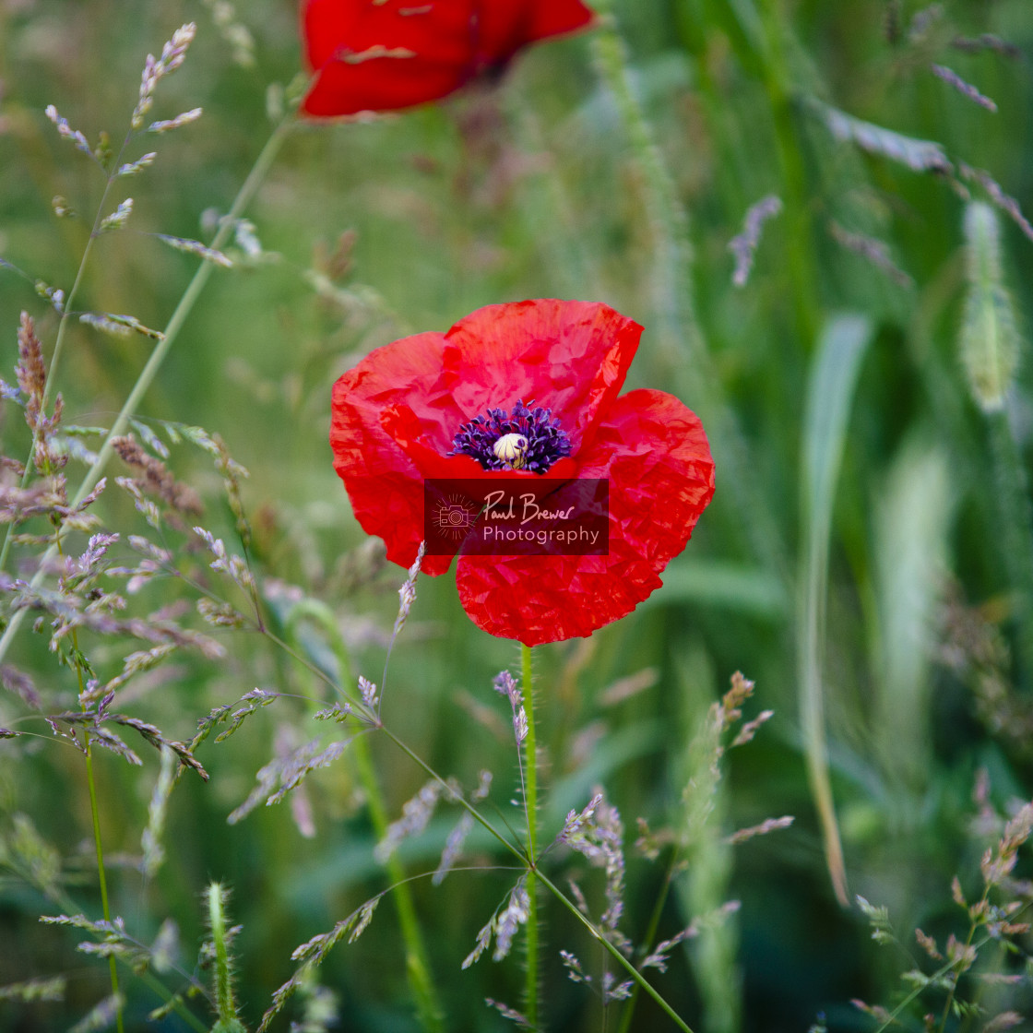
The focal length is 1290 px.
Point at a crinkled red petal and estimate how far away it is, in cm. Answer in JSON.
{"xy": [637, 529], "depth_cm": 25.1}
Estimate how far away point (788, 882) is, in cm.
43.0
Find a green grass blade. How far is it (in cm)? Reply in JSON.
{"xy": [814, 550], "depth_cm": 30.9}
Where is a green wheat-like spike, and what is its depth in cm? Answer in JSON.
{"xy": [988, 313], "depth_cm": 29.4}
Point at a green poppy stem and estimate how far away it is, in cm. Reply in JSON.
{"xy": [529, 840], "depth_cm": 24.6}
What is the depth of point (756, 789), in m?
0.42
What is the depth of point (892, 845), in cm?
37.3
